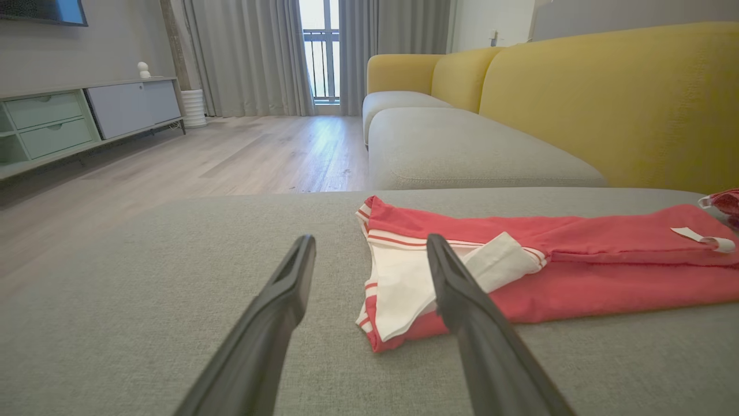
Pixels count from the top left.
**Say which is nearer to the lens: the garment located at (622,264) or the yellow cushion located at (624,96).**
the garment

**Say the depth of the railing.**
about 3.338 m

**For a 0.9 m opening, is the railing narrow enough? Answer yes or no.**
yes

